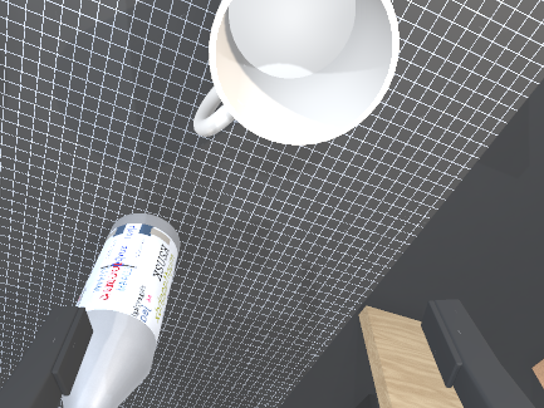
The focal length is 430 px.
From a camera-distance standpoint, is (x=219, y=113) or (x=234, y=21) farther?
(x=234, y=21)

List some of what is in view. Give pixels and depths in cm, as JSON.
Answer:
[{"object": "bottle", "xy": [119, 328], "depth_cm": 27.8}, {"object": "mug", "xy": [299, 55], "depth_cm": 29.7}]

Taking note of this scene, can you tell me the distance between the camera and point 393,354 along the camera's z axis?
1.39 m

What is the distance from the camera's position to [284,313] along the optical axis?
0.46 m

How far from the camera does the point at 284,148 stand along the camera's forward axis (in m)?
0.34

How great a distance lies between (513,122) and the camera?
3.727ft

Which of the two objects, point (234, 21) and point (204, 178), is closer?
point (234, 21)

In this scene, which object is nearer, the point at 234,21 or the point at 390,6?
the point at 390,6

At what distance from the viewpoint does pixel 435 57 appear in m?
0.30

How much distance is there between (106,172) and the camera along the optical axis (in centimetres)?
35.2

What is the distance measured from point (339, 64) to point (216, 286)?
0.824 ft

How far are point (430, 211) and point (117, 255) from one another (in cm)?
26.9

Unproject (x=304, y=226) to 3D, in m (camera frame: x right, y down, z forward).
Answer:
(0.030, 0.021, 0.388)

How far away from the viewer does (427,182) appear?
1.192 feet

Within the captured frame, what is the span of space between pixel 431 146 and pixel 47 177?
0.32 meters

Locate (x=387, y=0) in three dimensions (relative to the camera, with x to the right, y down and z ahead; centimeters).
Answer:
(5.0, -8.9, 18.9)

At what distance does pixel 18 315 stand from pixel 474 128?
1.582 feet

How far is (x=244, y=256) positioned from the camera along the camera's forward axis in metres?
0.41
